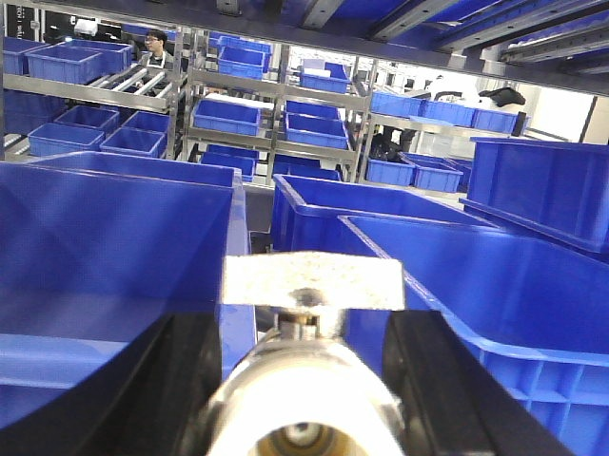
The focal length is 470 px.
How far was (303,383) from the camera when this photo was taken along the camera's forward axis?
0.090m

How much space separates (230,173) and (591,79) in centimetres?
83.0

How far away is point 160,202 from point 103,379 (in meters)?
0.574

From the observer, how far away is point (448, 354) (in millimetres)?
90

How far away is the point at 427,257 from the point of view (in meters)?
0.707

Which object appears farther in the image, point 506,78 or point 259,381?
point 506,78

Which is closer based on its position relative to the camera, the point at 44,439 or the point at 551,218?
the point at 44,439

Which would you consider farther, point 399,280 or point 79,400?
point 399,280

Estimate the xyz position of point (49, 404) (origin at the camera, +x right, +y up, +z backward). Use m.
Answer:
(-0.039, -0.031, -0.075)

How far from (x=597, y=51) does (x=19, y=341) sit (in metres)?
1.132

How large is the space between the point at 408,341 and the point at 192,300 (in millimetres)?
599

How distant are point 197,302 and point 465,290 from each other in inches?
15.97

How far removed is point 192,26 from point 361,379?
935 mm

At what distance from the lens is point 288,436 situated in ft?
0.334

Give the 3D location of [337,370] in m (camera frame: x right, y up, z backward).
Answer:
(0.009, -0.032, -0.093)

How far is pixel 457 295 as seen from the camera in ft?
2.382

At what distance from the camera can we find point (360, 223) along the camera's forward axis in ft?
2.250

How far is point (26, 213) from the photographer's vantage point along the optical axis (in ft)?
2.010

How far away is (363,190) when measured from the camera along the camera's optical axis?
113.4cm

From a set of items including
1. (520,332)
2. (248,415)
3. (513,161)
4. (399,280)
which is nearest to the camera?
(248,415)

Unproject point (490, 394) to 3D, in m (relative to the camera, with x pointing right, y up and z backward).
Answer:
(0.032, -0.031, -0.078)

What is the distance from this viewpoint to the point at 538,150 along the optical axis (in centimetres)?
92.5

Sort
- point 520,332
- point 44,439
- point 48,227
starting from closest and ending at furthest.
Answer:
point 44,439, point 48,227, point 520,332
